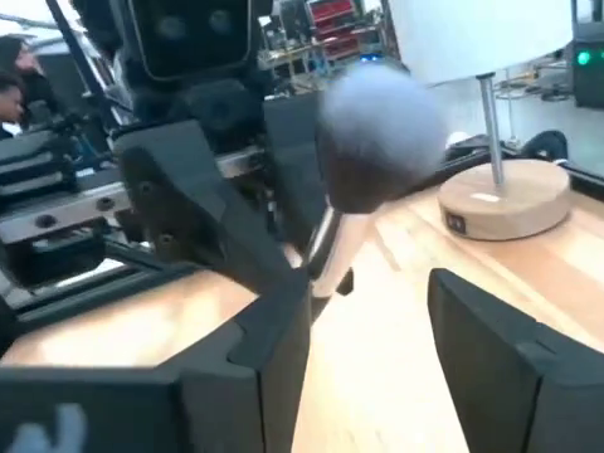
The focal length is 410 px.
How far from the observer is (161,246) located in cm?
16.8

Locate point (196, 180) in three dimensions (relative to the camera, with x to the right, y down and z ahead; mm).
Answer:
(-37, -16, 147)

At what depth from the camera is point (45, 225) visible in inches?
6.29

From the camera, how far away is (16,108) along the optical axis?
2.23m

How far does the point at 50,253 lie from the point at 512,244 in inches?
15.42

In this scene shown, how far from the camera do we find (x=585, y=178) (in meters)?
0.44

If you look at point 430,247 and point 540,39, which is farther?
point 430,247

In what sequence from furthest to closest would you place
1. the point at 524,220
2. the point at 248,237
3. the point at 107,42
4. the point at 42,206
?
the point at 524,220
the point at 107,42
the point at 42,206
the point at 248,237

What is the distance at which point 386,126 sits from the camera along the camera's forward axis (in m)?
0.06

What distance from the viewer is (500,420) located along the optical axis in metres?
0.07

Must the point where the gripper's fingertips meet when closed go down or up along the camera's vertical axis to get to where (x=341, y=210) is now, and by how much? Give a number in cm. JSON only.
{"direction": "up", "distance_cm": 2.2}

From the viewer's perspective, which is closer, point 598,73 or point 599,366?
point 599,366

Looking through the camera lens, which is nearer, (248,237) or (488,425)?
(488,425)

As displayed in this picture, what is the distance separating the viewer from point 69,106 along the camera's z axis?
2227 mm

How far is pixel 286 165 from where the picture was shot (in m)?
0.16

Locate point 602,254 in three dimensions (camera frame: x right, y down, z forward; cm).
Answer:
(27.0, 2.6, 34.7)

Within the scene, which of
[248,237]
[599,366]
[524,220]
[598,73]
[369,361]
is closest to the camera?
[599,366]

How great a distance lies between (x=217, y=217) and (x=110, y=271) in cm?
56.5

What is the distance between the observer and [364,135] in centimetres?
6.4

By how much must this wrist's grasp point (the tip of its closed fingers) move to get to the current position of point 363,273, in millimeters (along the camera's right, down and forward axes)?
(48, 33, 335)

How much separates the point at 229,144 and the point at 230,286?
1.179 ft

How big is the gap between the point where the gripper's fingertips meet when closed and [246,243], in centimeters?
4.6

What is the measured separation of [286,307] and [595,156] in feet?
9.79

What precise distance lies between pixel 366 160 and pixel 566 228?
421mm

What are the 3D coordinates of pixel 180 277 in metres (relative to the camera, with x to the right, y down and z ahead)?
(-0.170, 0.072, 0.590)

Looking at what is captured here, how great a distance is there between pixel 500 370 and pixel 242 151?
0.14 meters

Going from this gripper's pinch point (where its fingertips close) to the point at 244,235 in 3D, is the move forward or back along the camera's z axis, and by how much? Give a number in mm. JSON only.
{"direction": "forward", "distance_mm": 26}
